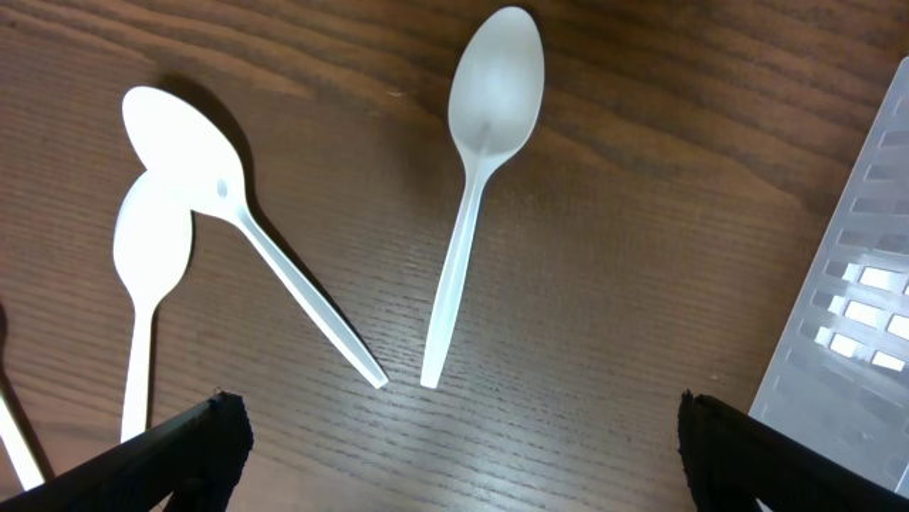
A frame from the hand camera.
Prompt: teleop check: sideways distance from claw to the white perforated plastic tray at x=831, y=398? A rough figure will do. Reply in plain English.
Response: Seen from the wrist camera, the white perforated plastic tray at x=831, y=398 is offset from the fingertips by 14 cm to the right.

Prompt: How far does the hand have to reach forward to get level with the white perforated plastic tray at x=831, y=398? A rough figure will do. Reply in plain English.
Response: Looking down the gripper's axis, the fingertips are behind the white perforated plastic tray at x=831, y=398 by 6 cm.

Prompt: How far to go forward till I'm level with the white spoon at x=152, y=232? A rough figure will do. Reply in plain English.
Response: Moving straight along its axis, the tool tip reaches the level of the white spoon at x=152, y=232 after 13 cm.

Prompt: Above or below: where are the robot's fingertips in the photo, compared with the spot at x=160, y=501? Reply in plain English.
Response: In the photo, the robot's fingertips are above the spot at x=160, y=501.

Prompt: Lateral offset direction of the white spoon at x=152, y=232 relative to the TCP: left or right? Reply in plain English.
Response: The side of the gripper that the white spoon at x=152, y=232 is on is the left.

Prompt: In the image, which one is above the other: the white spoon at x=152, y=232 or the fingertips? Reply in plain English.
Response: In the image, the white spoon at x=152, y=232 is above the fingertips.

